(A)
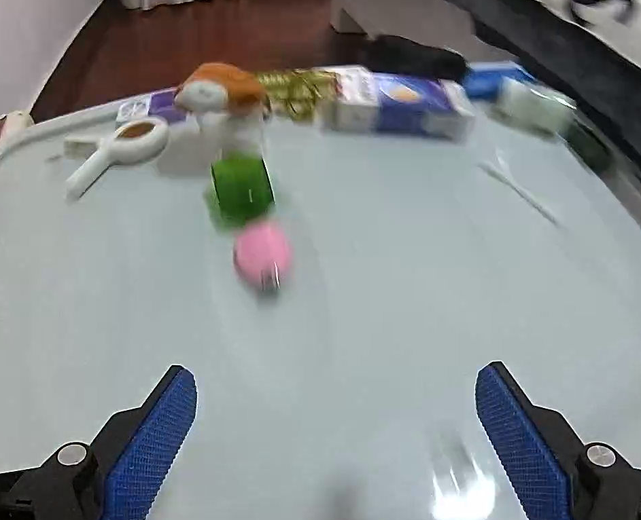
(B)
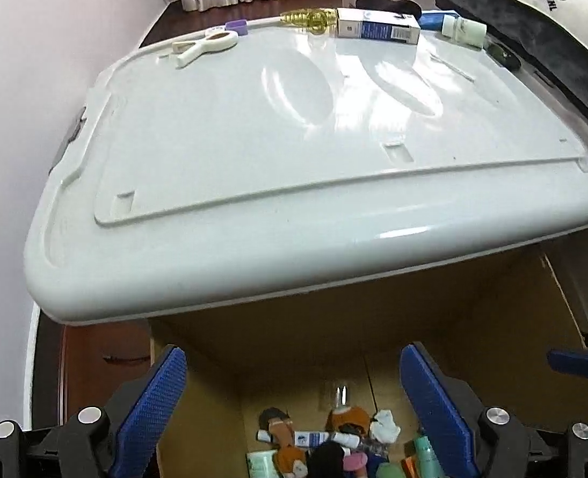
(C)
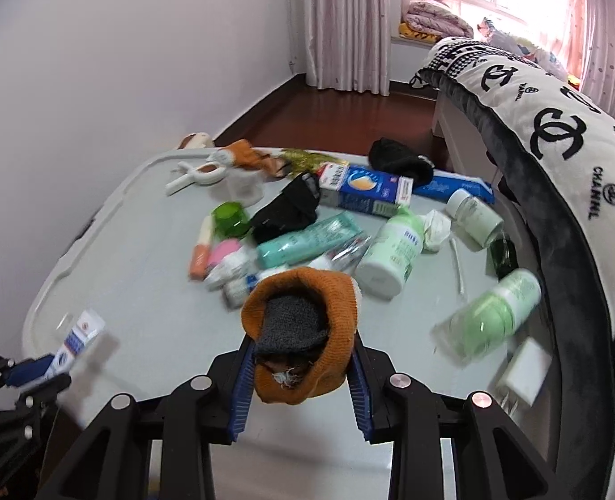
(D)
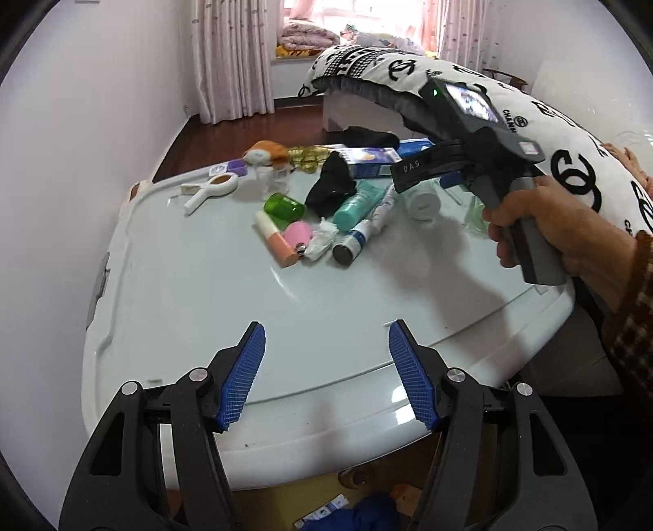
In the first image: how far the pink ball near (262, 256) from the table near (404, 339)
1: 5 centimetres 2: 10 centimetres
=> 2
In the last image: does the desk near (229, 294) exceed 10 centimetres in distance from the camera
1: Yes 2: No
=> 1
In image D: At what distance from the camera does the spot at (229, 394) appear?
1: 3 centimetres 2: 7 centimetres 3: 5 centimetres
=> 2
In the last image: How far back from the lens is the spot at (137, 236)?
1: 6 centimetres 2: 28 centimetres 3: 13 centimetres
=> 2
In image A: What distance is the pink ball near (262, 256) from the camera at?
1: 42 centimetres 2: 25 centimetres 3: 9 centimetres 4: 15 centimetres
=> 2
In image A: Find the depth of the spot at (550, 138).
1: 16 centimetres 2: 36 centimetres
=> 2
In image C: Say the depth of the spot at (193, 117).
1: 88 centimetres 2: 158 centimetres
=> 1
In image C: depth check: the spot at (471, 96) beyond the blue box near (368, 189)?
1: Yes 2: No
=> 1
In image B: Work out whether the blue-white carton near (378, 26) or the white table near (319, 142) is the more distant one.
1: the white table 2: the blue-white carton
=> 2
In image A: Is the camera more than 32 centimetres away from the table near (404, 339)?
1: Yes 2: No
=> 2
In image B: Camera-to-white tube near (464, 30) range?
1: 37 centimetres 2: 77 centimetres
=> 1
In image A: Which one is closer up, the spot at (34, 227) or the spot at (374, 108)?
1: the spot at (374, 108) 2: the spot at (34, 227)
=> 2
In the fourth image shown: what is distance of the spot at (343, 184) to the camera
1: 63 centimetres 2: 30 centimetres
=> 2
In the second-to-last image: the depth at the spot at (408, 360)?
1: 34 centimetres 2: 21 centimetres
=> 2
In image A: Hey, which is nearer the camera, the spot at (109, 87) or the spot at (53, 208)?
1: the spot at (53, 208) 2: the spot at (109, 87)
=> 1
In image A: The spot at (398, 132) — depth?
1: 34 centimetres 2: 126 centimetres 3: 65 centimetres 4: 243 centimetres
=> 1
